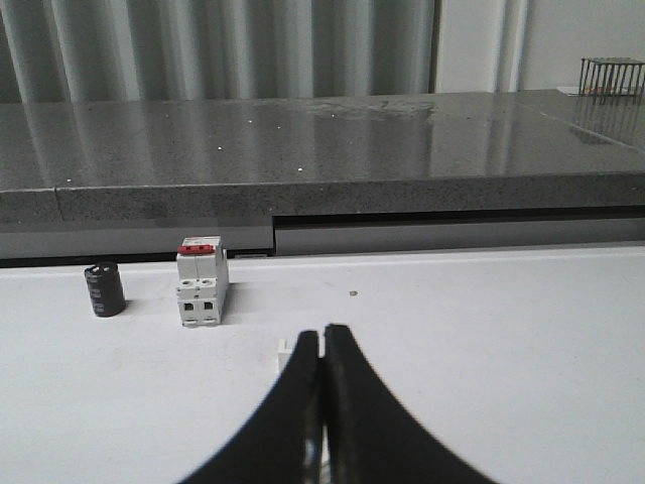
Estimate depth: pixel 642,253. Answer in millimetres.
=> That's 585 mm.
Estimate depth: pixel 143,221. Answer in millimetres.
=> That's 571 mm.
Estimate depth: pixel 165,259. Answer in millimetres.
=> That's 597 mm.
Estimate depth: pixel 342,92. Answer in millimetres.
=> That's 1093 mm.
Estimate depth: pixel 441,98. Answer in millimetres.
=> That's 1047 mm.
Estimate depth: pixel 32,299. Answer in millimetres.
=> That's 524 mm.
